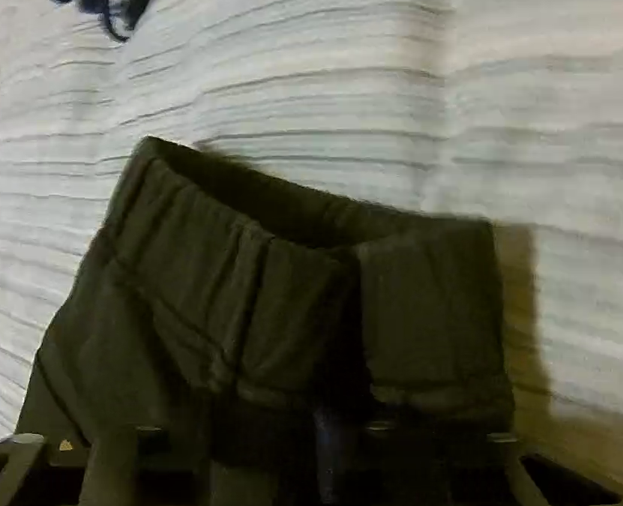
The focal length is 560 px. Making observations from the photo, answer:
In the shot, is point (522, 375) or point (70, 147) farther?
point (70, 147)

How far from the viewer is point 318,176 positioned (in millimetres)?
202

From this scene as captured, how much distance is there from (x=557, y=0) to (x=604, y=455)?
0.13m

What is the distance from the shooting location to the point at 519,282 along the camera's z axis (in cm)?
14.5

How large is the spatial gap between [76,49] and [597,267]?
41.7 centimetres

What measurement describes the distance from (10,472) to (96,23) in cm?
40.1

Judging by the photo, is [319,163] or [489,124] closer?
[489,124]

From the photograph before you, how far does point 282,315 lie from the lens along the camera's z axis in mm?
135

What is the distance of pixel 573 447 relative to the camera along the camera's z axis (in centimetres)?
12.4

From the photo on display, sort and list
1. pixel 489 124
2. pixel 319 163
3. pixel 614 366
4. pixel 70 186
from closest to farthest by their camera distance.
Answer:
pixel 614 366 < pixel 489 124 < pixel 319 163 < pixel 70 186

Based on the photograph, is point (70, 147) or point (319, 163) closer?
point (319, 163)

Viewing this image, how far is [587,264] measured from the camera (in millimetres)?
133

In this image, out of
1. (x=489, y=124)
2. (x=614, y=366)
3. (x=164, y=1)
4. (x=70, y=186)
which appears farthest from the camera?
(x=70, y=186)

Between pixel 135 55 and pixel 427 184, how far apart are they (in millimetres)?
233

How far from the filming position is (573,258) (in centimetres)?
13.6

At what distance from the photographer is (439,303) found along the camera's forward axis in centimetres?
12.3

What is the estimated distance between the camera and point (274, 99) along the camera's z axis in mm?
224

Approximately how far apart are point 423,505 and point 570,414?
0.247 ft

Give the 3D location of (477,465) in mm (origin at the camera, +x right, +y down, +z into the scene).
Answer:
(27, 34, 82)

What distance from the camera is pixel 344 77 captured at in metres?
0.20

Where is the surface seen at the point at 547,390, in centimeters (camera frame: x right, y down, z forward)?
(6.1, 3.5, 13.2)

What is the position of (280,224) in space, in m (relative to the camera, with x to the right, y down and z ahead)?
(-0.010, -0.009, 0.182)

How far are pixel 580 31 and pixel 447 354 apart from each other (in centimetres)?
10.1
